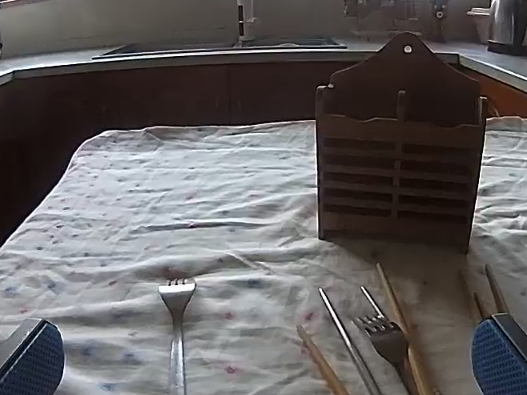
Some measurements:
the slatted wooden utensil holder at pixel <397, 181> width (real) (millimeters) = 143
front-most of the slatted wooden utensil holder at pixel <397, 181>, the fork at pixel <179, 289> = fork
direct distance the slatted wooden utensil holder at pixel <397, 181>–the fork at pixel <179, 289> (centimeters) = 20.4
